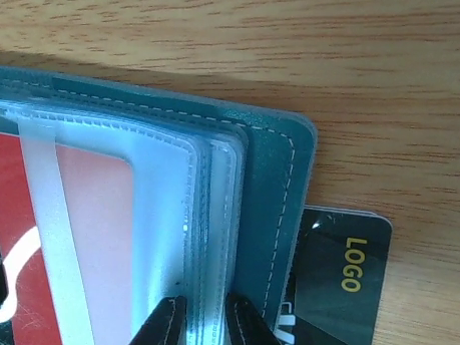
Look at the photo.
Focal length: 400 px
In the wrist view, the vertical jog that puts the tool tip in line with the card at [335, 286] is 10 millimeters up.
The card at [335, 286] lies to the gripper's right.
